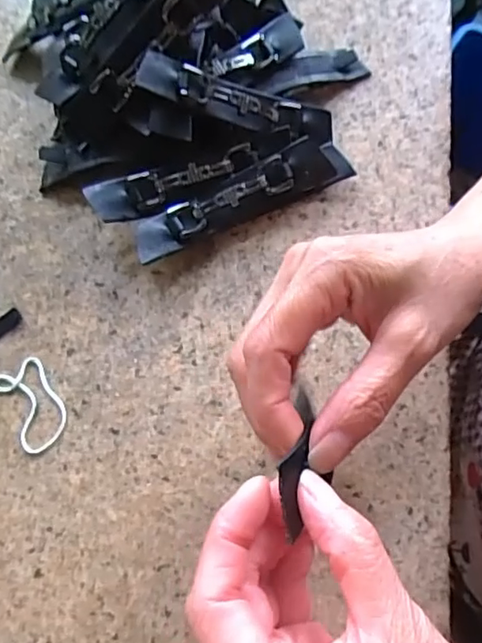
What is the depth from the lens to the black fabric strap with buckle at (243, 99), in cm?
32.1
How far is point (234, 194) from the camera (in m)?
0.31
